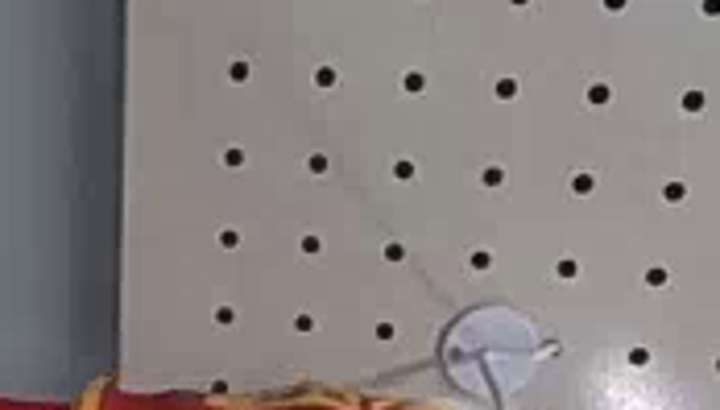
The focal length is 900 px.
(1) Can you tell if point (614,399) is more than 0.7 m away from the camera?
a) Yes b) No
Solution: b
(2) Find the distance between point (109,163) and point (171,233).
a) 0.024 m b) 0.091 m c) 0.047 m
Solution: c
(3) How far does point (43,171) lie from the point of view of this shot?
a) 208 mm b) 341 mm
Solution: b
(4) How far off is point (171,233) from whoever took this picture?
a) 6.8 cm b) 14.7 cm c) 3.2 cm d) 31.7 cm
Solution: d
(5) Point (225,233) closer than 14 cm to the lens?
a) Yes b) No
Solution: b
